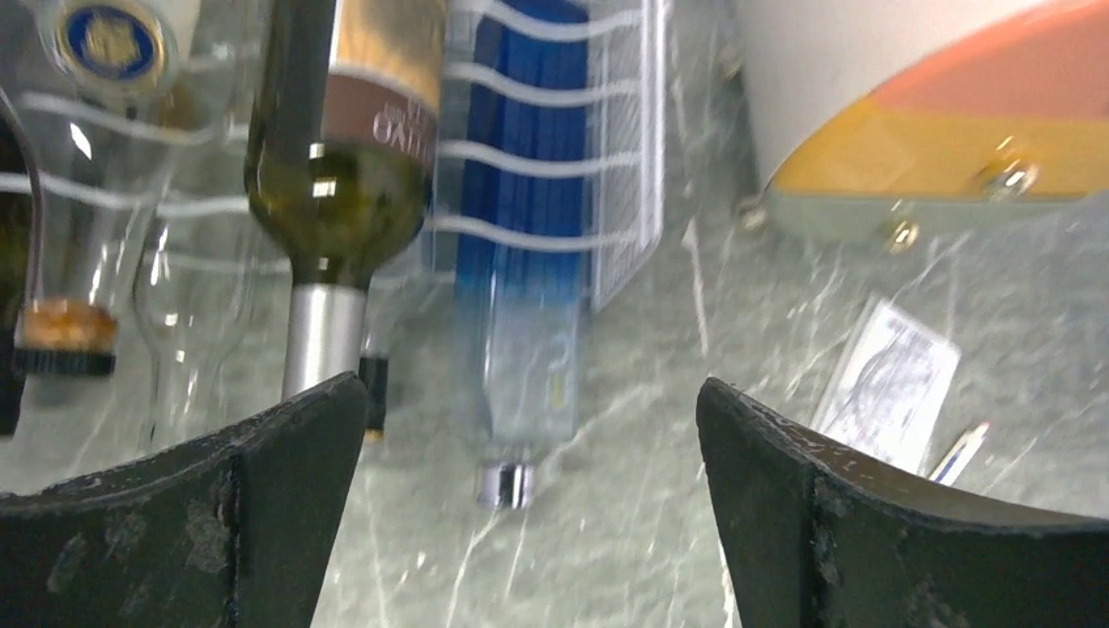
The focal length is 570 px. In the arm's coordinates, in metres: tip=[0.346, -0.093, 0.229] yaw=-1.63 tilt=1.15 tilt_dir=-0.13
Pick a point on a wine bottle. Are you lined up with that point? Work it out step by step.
Wine bottle: pixel (340, 149)
Spot straight below the gripper: (494, 423)
Error right in the picture ~ -0.067 m
Error up in the picture ~ 0.091 m
Picture right, in the arm's axes = (cos(yaw), sin(yaw)) = (cos(-1.63), sin(-1.63)) = (-0.059, -0.998)
Picture up, in the arm's axes = (-sin(yaw), cos(yaw)) = (0.998, -0.059)
Move = error right * picture right + error up * picture up = -0.067 * (-0.059, -0.998) + 0.091 * (0.998, -0.059) = (0.095, 0.061) m
New position = tip + move = (0.346, -0.093) + (0.095, 0.061) = (0.441, -0.032) m
Length of the move = sqrt(0.095**2 + 0.061**2) = 0.113 m
Lined up (within 0.02 m)? 0.113 >= 0.02, so no
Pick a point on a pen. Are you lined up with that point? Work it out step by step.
Pen: pixel (948, 467)
Spot straight below the gripper: (494, 423)
Error right in the picture ~ 0.325 m
Error up in the picture ~ -0.020 m
Picture right, in the arm's axes = (cos(yaw), sin(yaw)) = (cos(-1.63), sin(-1.63)) = (-0.059, -0.998)
Picture up, in the arm's axes = (-sin(yaw), cos(yaw)) = (0.998, -0.059)
Move = error right * picture right + error up * picture up = 0.325 * (-0.059, -0.998) + (-0.020) * (0.998, -0.059) = (-0.039, -0.323) m
New position = tip + move = (0.346, -0.093) + (-0.039, -0.323) = (0.307, -0.416) m
Length of the move = sqrt((-0.039)**2 + (-0.323)**2) = 0.325 m
Lined up (within 0.02 m)? 0.325 >= 0.02, so no
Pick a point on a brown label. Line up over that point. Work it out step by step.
Brown label: pixel (386, 39)
Spot straight below the gripper: (494, 423)
Error right in the picture ~ -0.053 m
Error up in the picture ~ 0.138 m
Picture right, in the arm's axes = (cos(yaw), sin(yaw)) = (cos(-1.63), sin(-1.63)) = (-0.059, -0.998)
Picture up, in the arm's axes = (-sin(yaw), cos(yaw)) = (0.998, -0.059)
Move = error right * picture right + error up * picture up = -0.053 * (-0.059, -0.998) + 0.138 * (0.998, -0.059) = (0.141, 0.045) m
New position = tip + move = (0.346, -0.093) + (0.141, 0.045) = (0.487, -0.048) m
Length of the move = sqrt(0.141**2 + 0.045**2) = 0.148 m
Lined up before moving (within 0.02 m)? 0.148 >= 0.02, so no
